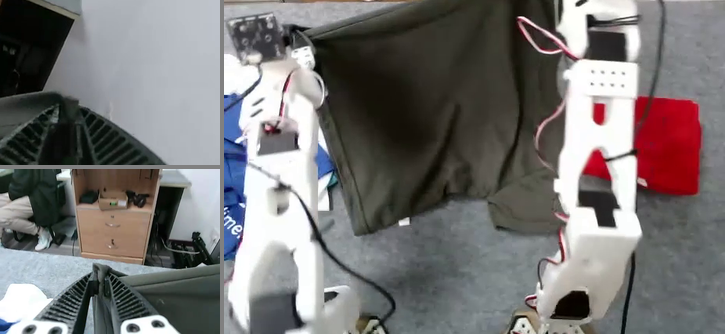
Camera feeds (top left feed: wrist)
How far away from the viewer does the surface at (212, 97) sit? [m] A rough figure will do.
That's 0.92 m.
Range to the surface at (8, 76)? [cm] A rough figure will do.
That's 169 cm.
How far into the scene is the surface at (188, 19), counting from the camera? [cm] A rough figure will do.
I'd say 117 cm.
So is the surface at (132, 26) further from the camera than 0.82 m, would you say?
Yes.
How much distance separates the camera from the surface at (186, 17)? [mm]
Maybe 1184 mm.
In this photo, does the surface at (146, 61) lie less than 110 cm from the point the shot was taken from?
No.
